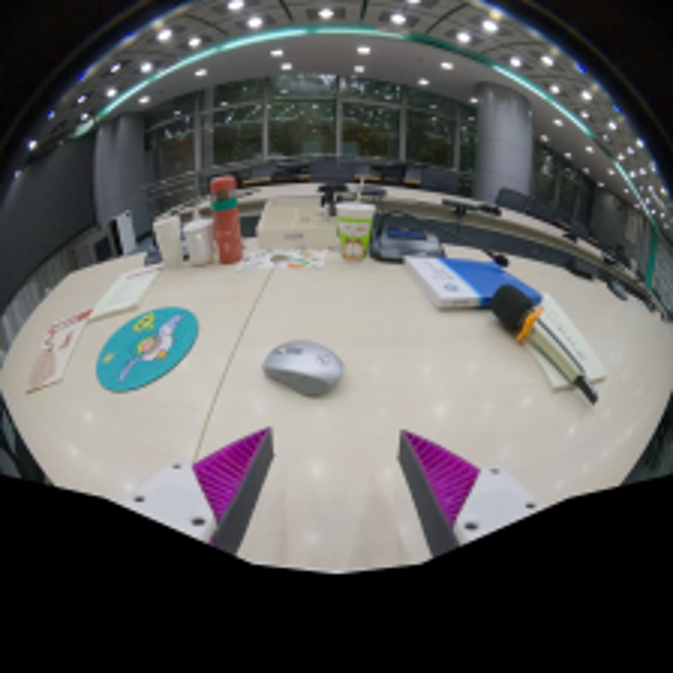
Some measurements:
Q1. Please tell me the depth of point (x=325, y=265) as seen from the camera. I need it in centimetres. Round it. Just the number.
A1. 59

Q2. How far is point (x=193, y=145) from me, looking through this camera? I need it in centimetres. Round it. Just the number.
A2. 341

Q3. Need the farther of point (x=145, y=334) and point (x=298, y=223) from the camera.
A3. point (x=298, y=223)

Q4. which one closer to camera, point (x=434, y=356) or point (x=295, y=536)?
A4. point (x=295, y=536)

